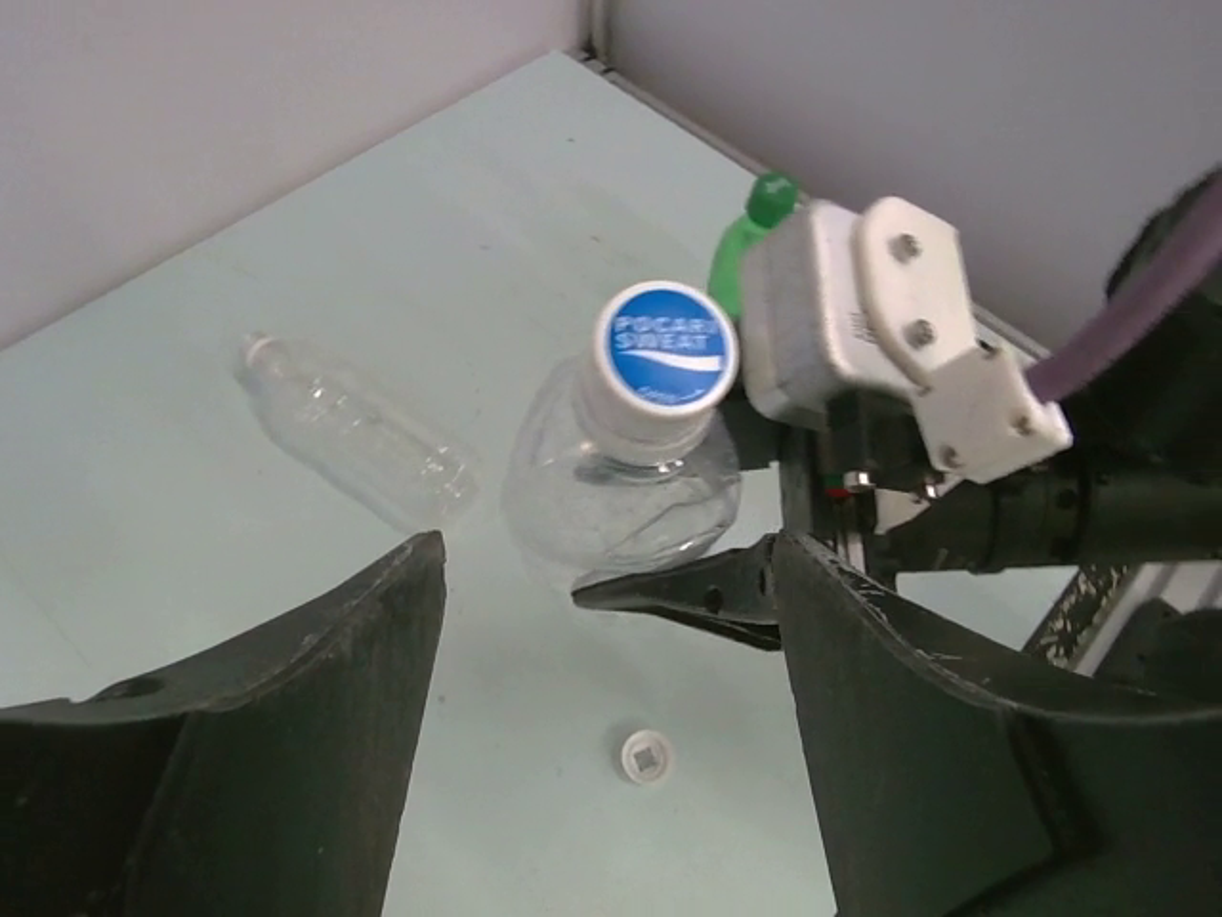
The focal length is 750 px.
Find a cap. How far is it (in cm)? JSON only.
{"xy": [659, 371], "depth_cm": 14.6}
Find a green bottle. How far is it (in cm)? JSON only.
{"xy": [774, 195], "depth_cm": 47.3}
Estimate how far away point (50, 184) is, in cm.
54.0
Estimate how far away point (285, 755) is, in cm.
8.1
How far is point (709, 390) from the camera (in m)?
0.148
